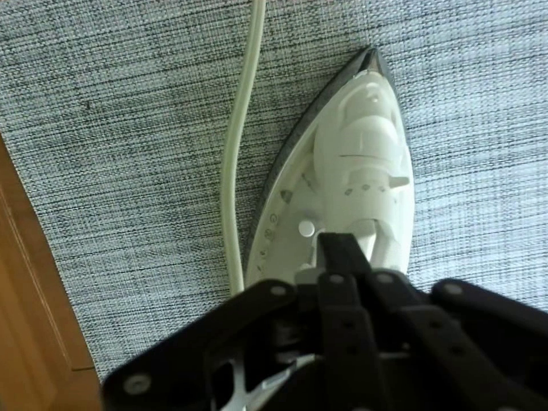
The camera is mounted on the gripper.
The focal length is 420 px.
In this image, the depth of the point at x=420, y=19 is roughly 10.7 inches.
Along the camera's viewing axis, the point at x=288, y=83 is 11.2 inches out.
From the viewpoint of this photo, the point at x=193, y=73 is 11.2 inches away.
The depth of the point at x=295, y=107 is 11.4 inches.
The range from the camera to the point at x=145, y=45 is 11.0 inches.
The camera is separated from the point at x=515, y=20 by 10.7 inches.
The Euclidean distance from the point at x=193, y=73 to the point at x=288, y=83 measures 2.6 inches.
